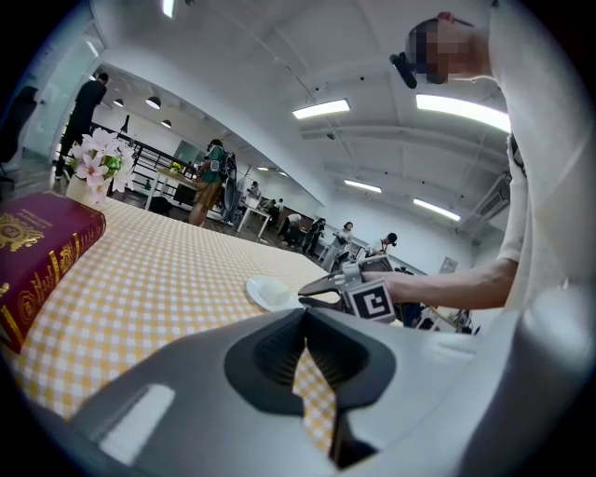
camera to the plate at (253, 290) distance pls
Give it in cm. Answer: Approx. 33.3 centimeters.
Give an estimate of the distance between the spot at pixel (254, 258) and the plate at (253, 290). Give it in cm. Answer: Approx. 21.8 centimeters.
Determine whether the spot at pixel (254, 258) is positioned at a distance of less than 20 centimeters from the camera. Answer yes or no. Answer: No.
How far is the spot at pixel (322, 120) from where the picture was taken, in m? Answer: Approx. 2.838 meters.
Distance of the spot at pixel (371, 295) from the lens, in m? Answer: Approx. 0.171 meters.
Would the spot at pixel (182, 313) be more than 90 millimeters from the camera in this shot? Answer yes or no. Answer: Yes.
